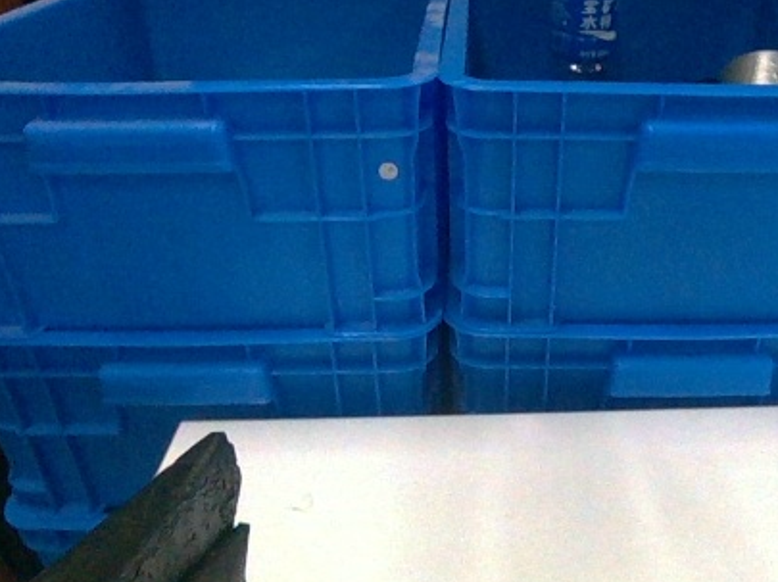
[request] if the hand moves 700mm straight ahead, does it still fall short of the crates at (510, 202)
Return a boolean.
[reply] false
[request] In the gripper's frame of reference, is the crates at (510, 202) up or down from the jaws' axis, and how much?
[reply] down: 112mm
